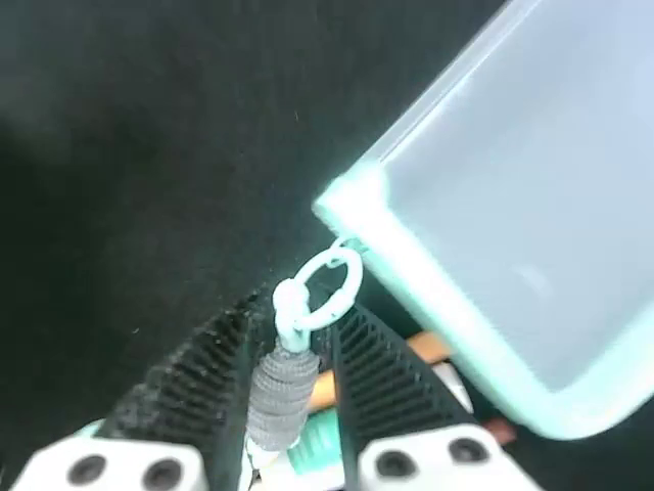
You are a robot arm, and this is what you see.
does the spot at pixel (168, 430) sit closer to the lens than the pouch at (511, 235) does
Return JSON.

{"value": true}

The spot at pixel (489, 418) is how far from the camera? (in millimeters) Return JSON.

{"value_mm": 194}

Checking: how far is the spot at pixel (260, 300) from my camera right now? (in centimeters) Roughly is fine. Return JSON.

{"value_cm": 13}

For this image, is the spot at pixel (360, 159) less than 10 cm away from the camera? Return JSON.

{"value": false}

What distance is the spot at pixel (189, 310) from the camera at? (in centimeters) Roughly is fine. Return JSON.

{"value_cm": 19}

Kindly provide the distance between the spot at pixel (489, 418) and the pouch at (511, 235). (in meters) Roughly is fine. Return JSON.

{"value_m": 0.08}

